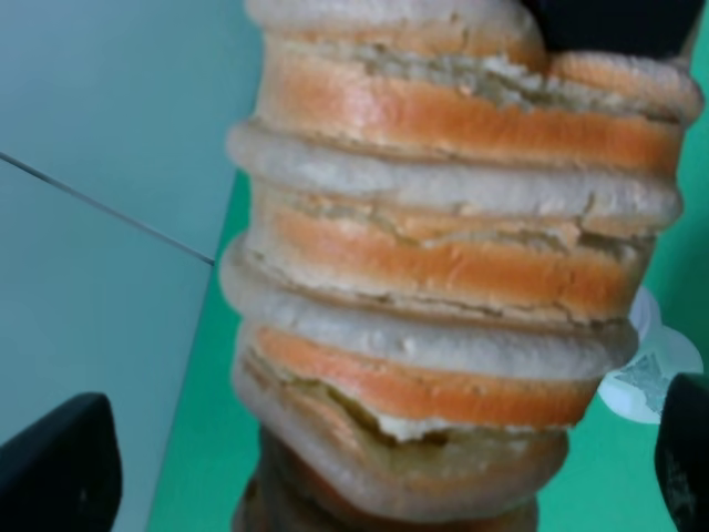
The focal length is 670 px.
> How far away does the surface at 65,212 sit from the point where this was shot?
19.2 in
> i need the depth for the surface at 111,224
20.3 in
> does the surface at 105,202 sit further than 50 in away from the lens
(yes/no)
No
